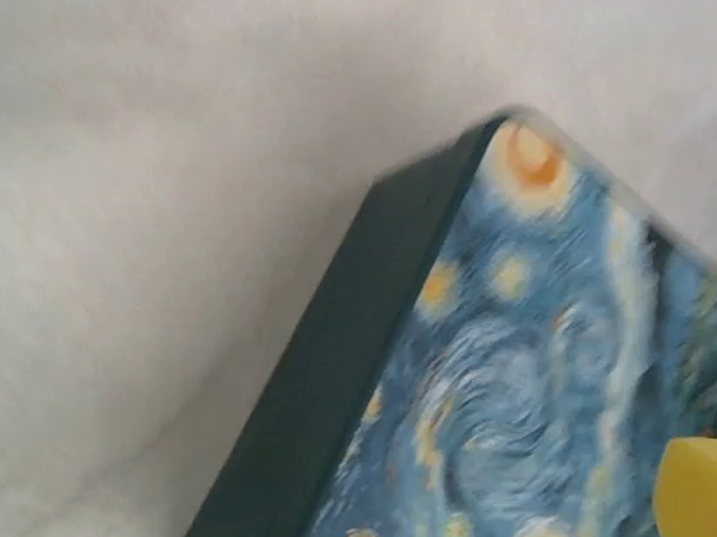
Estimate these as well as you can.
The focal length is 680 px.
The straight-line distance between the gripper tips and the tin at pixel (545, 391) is 116mm.
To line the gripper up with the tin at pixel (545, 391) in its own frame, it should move 65mm to the right and 53mm down.
